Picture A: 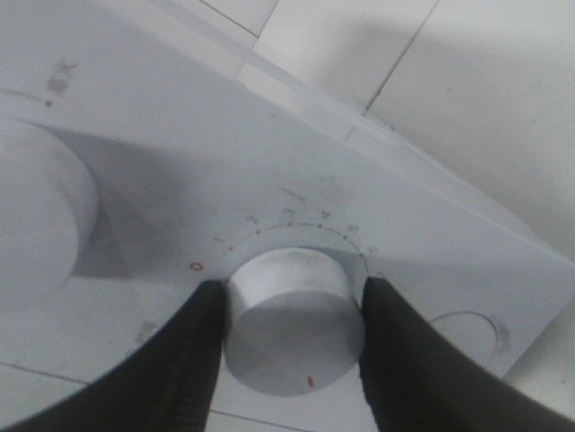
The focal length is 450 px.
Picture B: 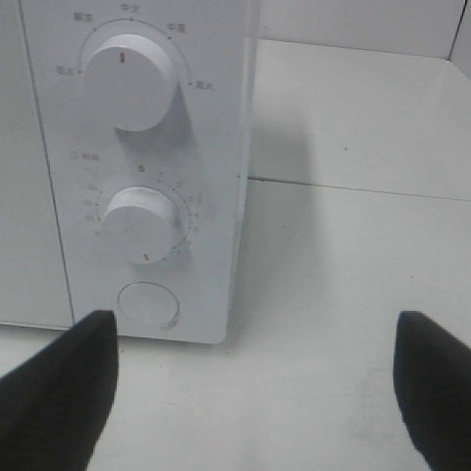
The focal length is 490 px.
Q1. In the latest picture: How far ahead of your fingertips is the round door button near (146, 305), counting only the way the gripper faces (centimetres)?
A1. ~15.3 cm

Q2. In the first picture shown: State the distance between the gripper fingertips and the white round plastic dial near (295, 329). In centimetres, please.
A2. ~1.3 cm

